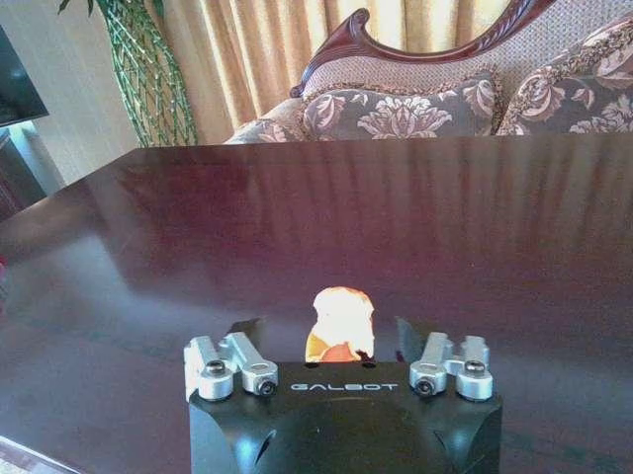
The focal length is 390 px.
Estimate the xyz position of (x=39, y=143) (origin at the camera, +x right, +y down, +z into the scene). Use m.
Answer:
(-1.563, -0.550, 2.194)

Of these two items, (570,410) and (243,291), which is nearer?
(570,410)

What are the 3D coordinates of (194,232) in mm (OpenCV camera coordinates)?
(-120, -7, 396)

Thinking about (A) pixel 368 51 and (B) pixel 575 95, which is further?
(A) pixel 368 51

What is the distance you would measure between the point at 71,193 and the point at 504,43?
1.456 meters

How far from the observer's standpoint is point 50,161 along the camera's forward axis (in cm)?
224.5

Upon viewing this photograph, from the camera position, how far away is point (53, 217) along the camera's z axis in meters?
0.494

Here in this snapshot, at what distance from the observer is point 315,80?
164.1 cm

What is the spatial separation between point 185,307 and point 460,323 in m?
0.199

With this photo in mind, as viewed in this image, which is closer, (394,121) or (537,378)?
(537,378)

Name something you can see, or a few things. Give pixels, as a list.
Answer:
- crumpled scrap (338, 322)

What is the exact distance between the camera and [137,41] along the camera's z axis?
1713 millimetres

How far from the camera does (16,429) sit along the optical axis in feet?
0.772

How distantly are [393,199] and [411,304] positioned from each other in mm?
146

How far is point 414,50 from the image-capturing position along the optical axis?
1983mm

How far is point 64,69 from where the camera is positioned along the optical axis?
7.444 ft

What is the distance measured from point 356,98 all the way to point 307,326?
129.9 centimetres

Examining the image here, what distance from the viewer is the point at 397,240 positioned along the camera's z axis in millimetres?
321
